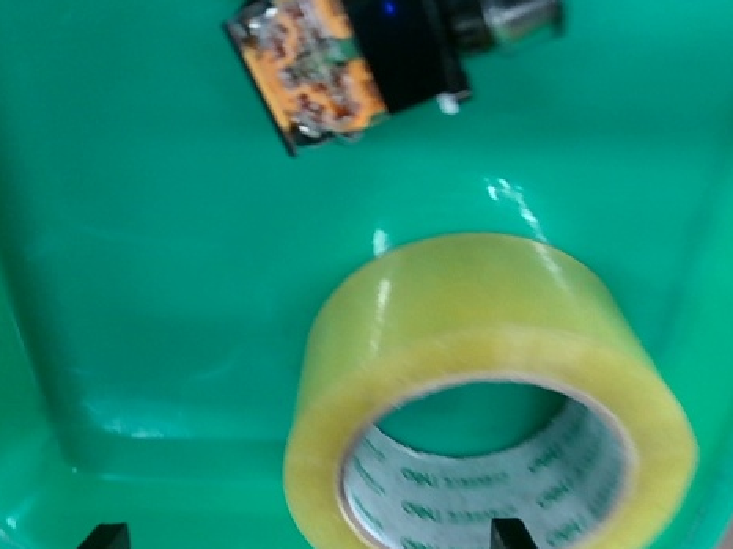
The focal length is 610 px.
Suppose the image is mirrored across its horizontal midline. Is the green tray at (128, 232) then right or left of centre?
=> left
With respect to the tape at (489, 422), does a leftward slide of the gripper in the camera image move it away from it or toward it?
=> away from it
